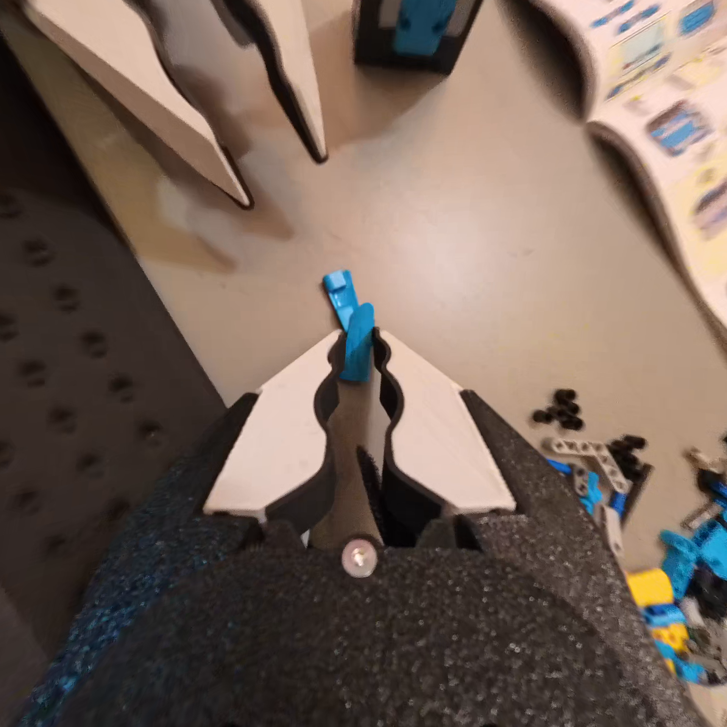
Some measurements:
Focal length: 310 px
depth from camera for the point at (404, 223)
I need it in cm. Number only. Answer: 17
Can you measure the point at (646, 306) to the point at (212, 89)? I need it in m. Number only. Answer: 0.27
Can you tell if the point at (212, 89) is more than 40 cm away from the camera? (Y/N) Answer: N
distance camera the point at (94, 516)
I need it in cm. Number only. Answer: 12
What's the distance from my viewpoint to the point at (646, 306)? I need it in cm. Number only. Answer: 18
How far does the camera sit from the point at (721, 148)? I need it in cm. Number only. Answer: 18
